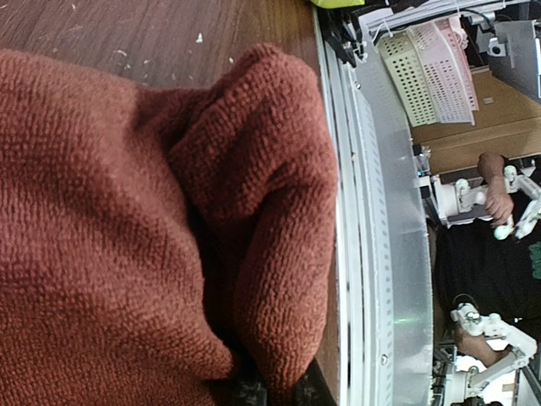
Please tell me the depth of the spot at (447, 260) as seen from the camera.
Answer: Around 33 in.
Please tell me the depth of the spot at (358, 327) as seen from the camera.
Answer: Around 8 in.
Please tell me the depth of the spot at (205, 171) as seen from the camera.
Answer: Around 3 in.
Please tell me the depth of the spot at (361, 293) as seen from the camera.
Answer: Around 8 in.
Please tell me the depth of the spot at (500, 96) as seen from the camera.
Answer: Around 58 in.
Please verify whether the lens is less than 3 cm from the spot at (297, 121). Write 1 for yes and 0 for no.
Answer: 0
